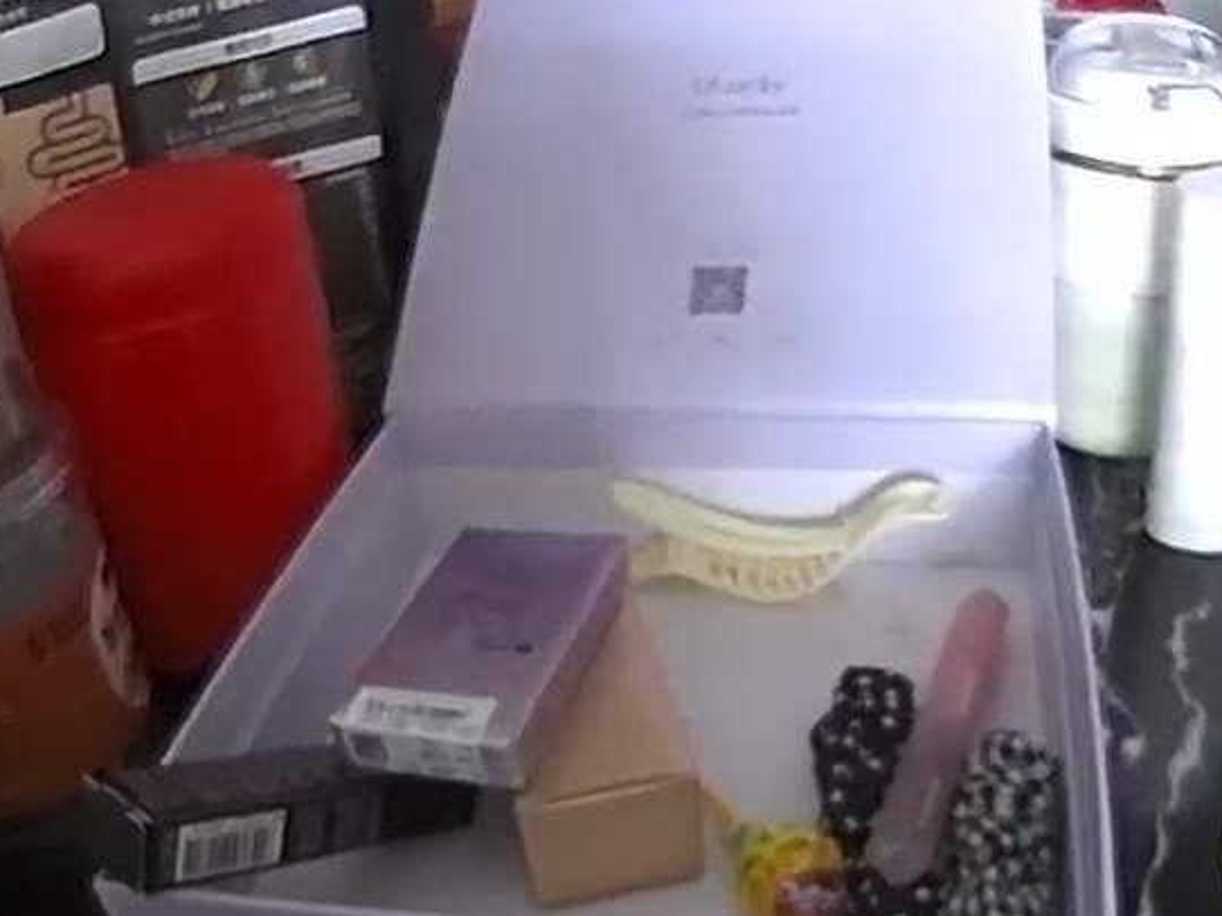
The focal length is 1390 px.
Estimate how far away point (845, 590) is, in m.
0.456
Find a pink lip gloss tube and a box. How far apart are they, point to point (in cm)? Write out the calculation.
Pink lip gloss tube: at (955, 707), depth ≈ 37.3 cm
Box: at (604, 820), depth ≈ 33.0 cm
Difference in the image plane ≈ 9.2 cm
Depth difference = 37.3 - 33.0 = 4.3 cm
Distance = sqrt(difference in the image plane^2 + depth difference^2) = sqrt(9.2^2 + 4.3^2) = 10.2 cm
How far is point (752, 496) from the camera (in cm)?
45.7
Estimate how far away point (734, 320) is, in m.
0.448
